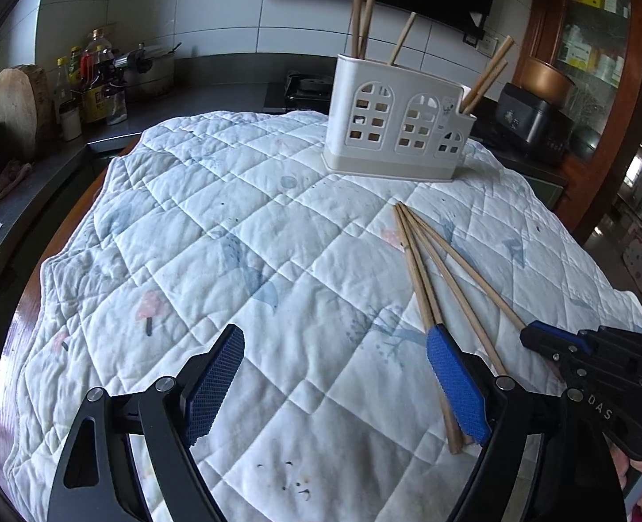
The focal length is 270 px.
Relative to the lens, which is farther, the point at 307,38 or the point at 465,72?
the point at 465,72

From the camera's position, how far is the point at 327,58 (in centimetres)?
81.6

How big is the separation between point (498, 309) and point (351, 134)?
0.248 m

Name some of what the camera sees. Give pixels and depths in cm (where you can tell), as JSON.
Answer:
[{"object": "wooden cabinet", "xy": [599, 79]}, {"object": "white utensil holder", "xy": [400, 128], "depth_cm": 29.0}, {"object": "round wooden block", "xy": [17, 110]}, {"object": "black appliance", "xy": [532, 123], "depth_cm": 65.5}, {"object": "white quilted cloth", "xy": [245, 234], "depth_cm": 23.3}, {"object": "pot", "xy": [152, 66], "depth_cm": 56.4}]

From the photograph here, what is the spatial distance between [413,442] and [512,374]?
3.97 inches

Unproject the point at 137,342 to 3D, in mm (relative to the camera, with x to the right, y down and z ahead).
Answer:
(-124, 55, 148)

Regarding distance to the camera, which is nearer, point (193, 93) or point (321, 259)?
point (321, 259)

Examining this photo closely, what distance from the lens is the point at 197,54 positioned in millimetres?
728

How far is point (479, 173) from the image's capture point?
1.356 feet

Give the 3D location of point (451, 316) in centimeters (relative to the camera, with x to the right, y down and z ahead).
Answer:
(10.2, 4.4, 19.3)

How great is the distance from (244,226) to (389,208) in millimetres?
155

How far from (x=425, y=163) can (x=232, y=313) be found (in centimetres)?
30.4

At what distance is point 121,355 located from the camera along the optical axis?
0.139 m

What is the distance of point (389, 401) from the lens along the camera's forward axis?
144 millimetres

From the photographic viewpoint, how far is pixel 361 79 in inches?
9.58

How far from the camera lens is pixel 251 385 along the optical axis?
0.144 metres

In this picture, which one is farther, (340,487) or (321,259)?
(321,259)

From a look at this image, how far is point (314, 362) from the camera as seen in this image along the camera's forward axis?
0.160 meters
